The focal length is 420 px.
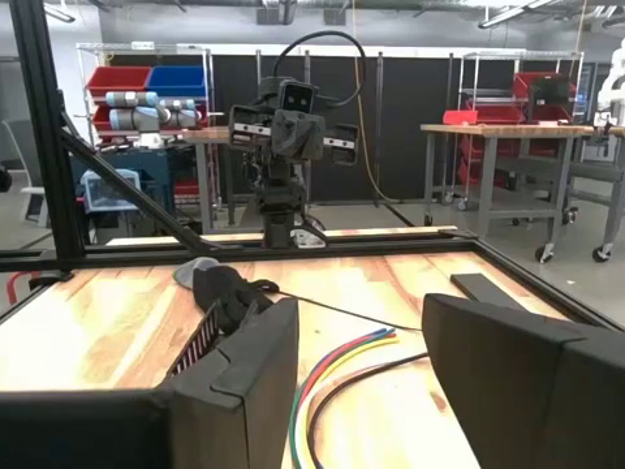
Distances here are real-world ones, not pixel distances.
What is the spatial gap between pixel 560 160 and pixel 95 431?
357.7 centimetres

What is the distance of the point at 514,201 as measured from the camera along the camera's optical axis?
11.290 feet

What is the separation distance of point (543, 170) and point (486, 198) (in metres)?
0.65

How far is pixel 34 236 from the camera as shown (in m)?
3.31

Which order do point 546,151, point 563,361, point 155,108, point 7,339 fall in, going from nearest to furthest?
1. point 563,361
2. point 7,339
3. point 155,108
4. point 546,151

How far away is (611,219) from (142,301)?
3.38 metres

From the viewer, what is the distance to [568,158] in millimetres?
3012

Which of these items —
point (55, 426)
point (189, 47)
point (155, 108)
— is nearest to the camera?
point (55, 426)

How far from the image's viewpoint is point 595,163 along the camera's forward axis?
10.315ft

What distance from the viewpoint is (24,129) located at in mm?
2767

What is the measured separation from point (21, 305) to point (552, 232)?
3359mm

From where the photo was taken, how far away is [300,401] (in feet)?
1.25

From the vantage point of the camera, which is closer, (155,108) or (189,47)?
(155,108)

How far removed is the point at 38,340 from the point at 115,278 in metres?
0.19

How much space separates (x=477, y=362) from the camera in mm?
83

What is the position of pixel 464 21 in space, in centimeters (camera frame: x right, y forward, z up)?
(175.3, 481.4, 246.0)

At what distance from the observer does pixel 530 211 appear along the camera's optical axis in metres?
3.12

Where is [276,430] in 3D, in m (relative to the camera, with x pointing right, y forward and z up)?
(-0.007, 0.077, -0.036)

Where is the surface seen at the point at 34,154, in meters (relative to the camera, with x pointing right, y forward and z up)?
(-1.802, 2.765, 0.519)

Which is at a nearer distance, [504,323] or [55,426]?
[55,426]

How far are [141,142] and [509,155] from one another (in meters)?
3.03

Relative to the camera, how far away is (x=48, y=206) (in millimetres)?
700

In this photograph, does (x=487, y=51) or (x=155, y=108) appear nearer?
(x=155, y=108)
